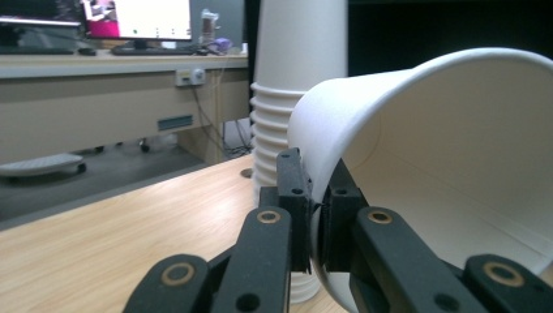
Which of the surface at [514, 93] and the surface at [14, 65] is at the front, depth-wise?
the surface at [514, 93]

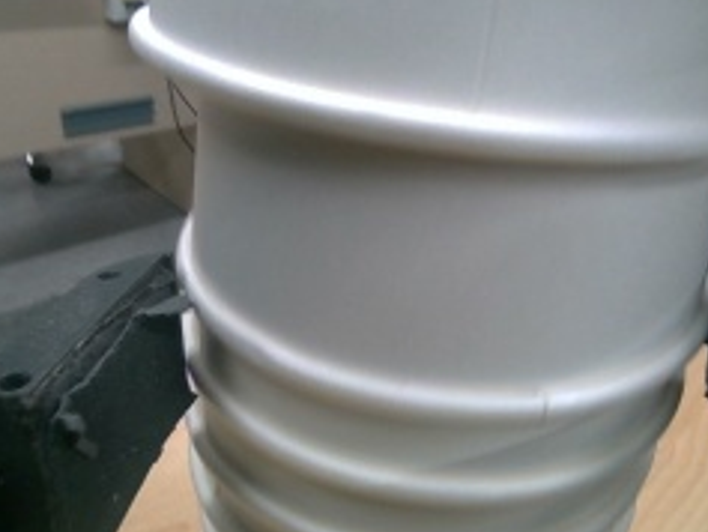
Which of the surface at [318, 150] and the surface at [219, 494] is at the front, depth-wise?
the surface at [318, 150]

